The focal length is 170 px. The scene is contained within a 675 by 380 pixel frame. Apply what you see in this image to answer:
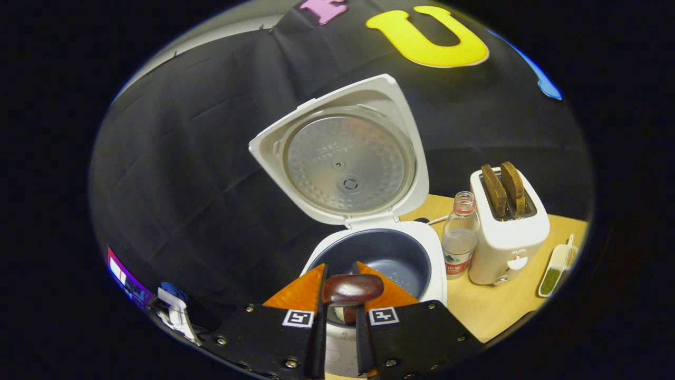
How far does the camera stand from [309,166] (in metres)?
0.23

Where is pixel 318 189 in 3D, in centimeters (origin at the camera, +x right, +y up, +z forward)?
(-3.1, 0.6, 26.3)

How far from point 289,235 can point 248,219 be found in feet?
0.98

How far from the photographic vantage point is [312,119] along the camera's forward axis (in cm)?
18.5

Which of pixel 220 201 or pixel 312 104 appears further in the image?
pixel 220 201

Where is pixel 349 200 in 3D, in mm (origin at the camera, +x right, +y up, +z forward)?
(18, -13, 268)

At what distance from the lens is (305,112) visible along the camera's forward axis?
0.17m

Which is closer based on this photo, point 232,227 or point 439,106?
point 439,106

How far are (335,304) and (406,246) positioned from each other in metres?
0.19

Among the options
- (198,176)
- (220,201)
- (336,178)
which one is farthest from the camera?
(220,201)

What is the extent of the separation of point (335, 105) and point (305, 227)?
3.395ft

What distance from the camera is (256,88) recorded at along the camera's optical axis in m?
0.65

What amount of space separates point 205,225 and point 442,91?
1232mm

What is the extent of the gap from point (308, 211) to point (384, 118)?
21.2 centimetres

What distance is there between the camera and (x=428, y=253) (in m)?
0.19

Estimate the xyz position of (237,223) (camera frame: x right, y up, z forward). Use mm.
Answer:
(-592, -200, 855)

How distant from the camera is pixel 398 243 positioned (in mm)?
244

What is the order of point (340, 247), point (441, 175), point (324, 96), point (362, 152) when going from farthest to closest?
point (441, 175) > point (340, 247) > point (362, 152) > point (324, 96)

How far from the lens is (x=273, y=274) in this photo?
90.1 cm

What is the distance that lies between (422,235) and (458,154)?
1.166 feet

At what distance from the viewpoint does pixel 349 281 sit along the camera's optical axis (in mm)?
82

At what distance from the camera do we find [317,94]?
0.57 metres

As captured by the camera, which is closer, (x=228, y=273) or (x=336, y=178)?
(x=336, y=178)
